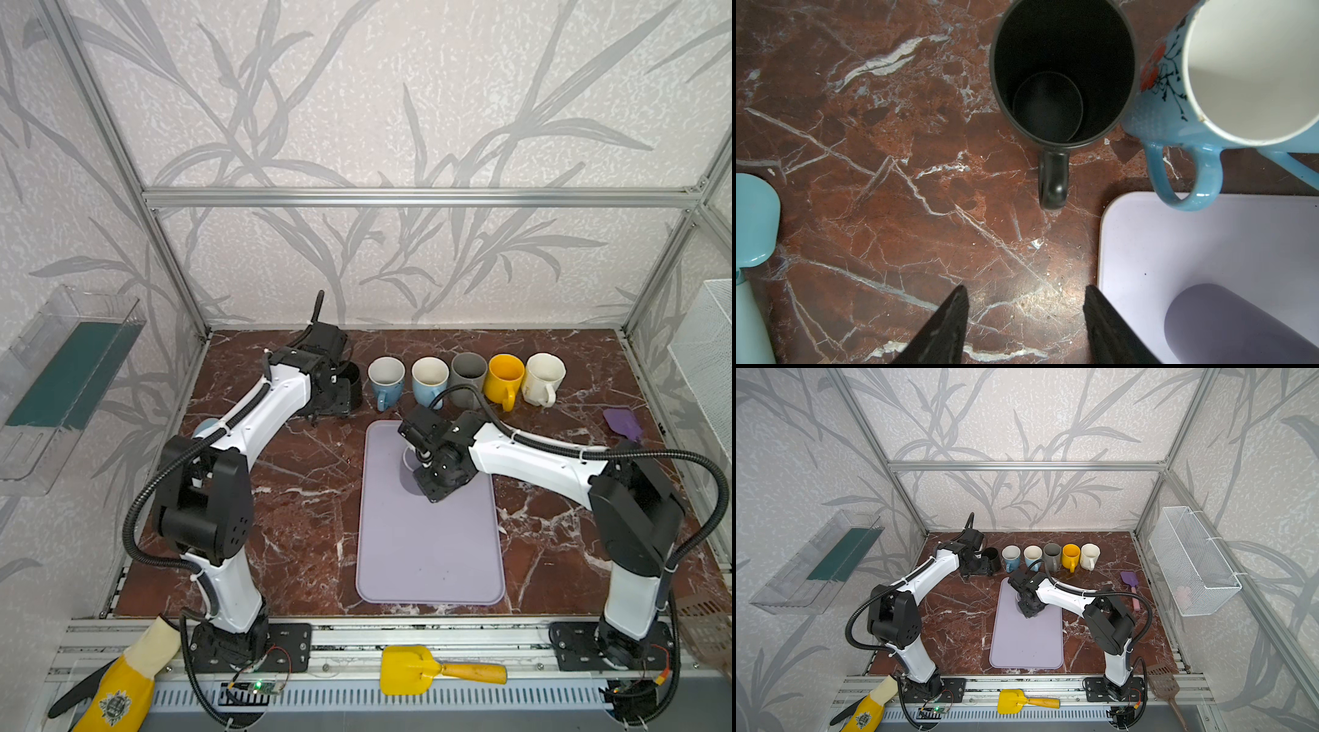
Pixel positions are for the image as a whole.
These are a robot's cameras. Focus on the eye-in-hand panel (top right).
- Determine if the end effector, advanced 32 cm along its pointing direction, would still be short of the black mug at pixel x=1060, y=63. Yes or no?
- no
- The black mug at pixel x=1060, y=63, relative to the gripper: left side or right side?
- From what I can see, right.
